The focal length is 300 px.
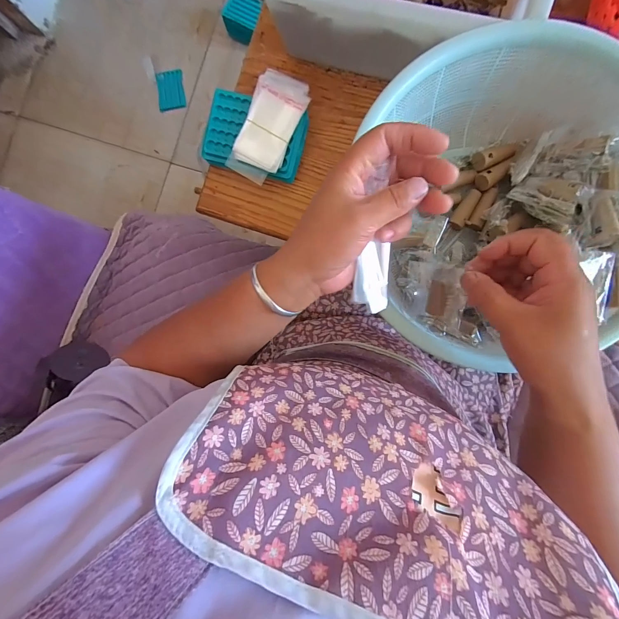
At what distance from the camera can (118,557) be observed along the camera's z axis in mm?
127

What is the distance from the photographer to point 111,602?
117mm

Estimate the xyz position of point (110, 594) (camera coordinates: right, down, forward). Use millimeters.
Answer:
(-77, 111, 118)

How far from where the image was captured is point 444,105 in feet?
1.155

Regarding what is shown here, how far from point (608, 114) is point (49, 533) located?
548 millimetres

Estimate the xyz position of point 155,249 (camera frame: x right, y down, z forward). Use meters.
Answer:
(-0.279, -0.109, 0.552)

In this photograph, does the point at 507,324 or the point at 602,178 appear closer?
the point at 507,324

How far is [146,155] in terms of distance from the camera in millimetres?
1013

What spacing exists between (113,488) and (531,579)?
22.1 cm

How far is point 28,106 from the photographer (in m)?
1.053

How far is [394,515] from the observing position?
0.168m

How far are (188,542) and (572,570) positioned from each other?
7.75 inches

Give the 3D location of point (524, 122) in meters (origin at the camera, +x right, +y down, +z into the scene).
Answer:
(0.258, -0.225, 0.366)

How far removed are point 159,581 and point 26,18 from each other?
154.8cm

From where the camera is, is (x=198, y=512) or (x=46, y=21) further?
(x=46, y=21)

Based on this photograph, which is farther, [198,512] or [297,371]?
[297,371]

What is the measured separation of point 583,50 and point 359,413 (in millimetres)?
405

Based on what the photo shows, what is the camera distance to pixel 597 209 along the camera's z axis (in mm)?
311

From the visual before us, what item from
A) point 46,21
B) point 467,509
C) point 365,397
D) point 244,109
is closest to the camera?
point 467,509

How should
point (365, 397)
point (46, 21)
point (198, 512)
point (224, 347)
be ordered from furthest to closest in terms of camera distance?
point (46, 21)
point (224, 347)
point (365, 397)
point (198, 512)

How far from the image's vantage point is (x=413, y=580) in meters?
0.140

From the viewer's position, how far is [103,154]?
1017mm

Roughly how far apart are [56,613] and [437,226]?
41.4 cm
